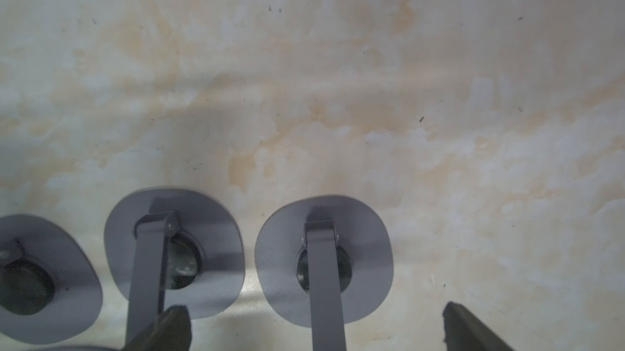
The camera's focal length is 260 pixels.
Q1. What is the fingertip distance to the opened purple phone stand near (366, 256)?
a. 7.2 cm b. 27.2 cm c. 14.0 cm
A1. a. 7.2 cm

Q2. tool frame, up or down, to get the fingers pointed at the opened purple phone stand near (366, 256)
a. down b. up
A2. a. down

